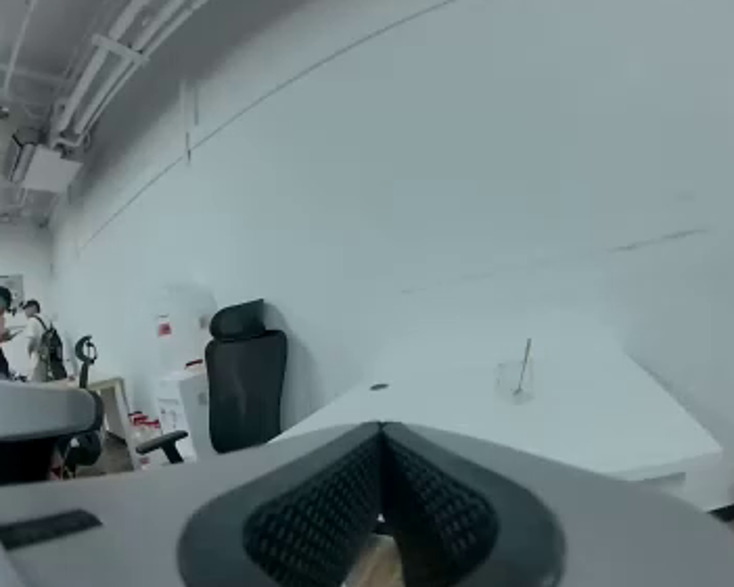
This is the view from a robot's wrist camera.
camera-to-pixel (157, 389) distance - 1.526 m
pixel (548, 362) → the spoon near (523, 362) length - 0.279 m
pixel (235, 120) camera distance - 1.545 m
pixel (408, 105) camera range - 1.075 m
